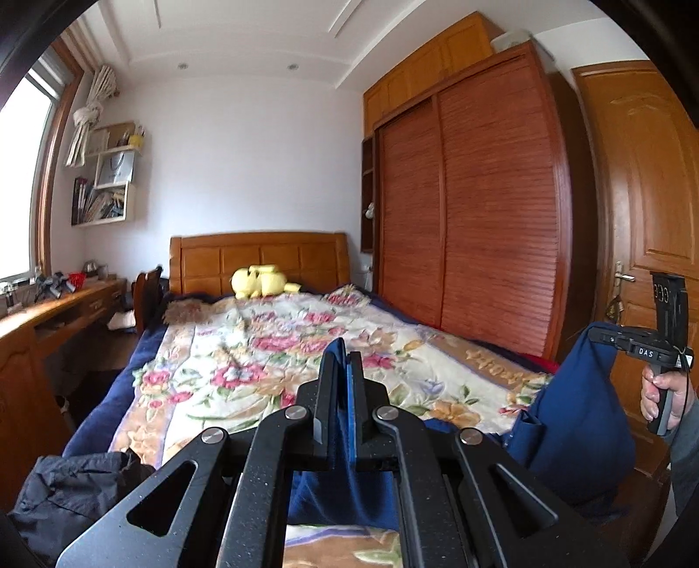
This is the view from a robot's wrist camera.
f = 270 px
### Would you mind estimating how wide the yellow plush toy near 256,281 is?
That'd be about 21.0 centimeters.

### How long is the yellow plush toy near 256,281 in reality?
Roughly 37.5 centimeters.

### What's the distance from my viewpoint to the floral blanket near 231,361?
About 93.6 centimeters from the camera.

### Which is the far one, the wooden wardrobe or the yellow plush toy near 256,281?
Looks like the yellow plush toy.

